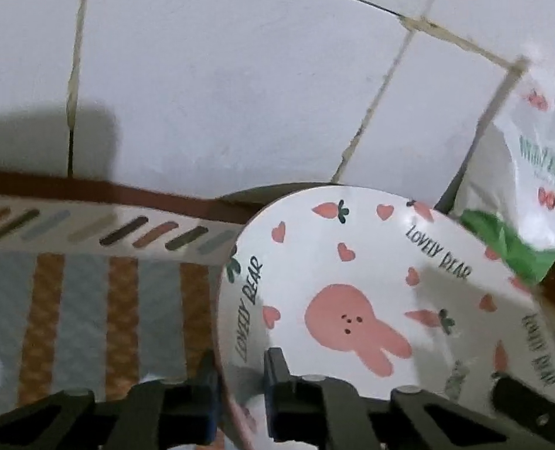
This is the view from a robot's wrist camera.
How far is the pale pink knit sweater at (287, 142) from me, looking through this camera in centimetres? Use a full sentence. I'd need a view that shows the pale pink knit sweater, and this one doesn't.
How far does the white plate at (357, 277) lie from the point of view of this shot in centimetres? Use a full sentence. The white plate at (357, 277) has a depth from the camera of 23.2 centimeters.
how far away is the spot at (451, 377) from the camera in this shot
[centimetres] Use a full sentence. Seen from the camera, the spot at (451, 377) lies at a depth of 20.3 centimeters.
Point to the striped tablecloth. (28, 307)
